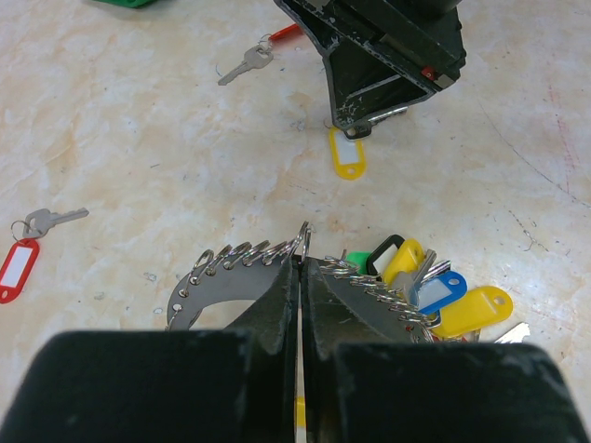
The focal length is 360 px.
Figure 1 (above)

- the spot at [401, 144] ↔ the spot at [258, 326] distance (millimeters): 209
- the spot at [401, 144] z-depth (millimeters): 258
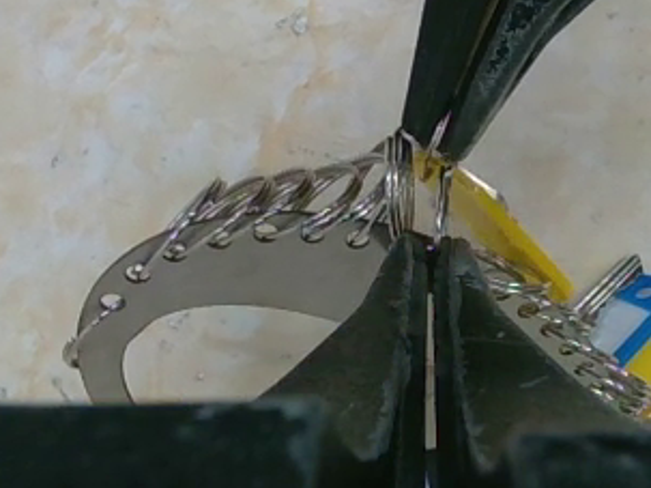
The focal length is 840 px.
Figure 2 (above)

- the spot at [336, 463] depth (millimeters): 42
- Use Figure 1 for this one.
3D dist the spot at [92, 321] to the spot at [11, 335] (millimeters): 60
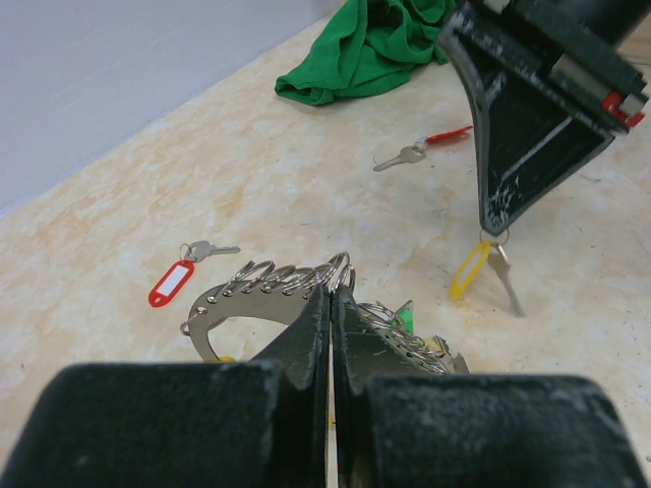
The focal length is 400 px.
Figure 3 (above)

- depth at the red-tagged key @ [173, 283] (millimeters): 338
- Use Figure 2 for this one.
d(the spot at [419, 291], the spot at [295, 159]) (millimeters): 160
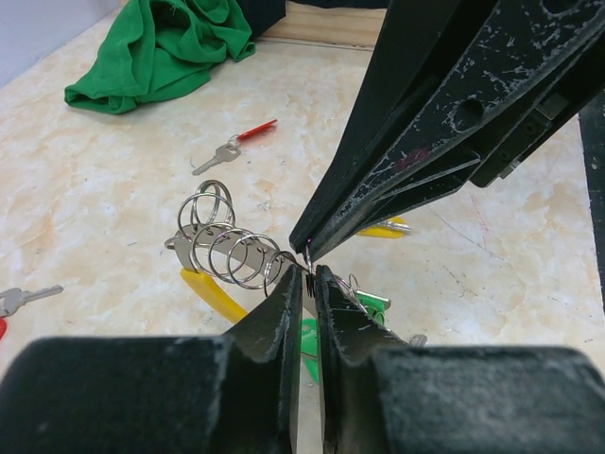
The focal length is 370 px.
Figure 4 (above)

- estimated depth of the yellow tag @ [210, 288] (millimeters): 176
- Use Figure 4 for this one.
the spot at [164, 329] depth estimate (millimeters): 265
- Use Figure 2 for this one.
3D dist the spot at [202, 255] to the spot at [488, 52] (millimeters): 66
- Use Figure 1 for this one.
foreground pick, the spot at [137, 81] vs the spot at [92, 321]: spot at [92, 321]
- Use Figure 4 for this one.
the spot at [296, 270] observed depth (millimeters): 143
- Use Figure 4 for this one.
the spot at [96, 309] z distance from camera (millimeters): 279
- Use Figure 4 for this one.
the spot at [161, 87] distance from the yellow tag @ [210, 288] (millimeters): 334
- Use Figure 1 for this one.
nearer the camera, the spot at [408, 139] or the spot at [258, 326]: spot at [258, 326]
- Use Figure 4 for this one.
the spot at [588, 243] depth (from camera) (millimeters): 285
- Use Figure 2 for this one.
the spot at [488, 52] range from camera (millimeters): 128
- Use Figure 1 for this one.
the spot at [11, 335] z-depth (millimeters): 249
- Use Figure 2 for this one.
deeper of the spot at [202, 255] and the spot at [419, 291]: spot at [202, 255]
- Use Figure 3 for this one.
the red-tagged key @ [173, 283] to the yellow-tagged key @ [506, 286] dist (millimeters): 263
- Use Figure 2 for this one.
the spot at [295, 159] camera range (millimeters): 279
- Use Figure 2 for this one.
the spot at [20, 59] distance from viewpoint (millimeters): 322
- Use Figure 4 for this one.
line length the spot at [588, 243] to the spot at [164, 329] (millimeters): 329
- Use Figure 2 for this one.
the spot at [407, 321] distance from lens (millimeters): 110
